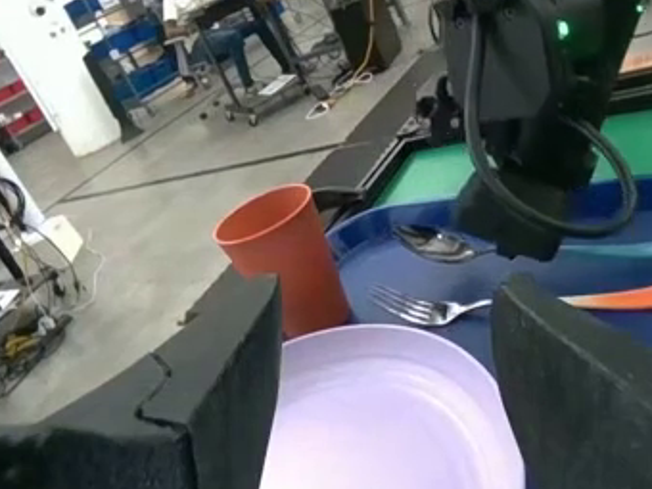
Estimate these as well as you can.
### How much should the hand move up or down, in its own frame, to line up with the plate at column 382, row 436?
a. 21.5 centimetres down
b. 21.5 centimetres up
a. 21.5 centimetres down

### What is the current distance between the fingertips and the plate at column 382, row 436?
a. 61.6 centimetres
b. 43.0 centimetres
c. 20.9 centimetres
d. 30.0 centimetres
d. 30.0 centimetres

